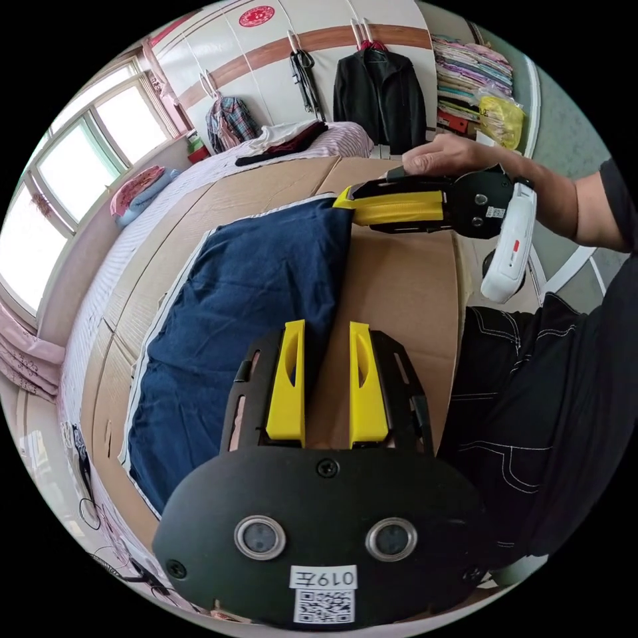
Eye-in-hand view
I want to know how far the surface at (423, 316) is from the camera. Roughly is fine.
Its depth is about 21 cm.

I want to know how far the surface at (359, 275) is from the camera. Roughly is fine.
Its depth is about 25 cm.

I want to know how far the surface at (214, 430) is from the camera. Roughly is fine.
Its depth is about 18 cm.

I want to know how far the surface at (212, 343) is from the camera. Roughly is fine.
Its depth is about 22 cm.

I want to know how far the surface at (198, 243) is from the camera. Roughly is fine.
Its depth is about 40 cm.

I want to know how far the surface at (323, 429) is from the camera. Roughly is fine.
Its depth is about 19 cm.

